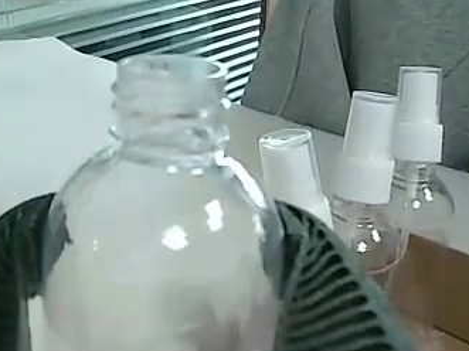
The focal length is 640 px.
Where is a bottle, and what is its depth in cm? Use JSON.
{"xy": [163, 232], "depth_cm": 11.0}
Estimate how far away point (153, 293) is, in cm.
10.9
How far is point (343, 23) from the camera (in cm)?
56.1
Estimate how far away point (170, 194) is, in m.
0.11
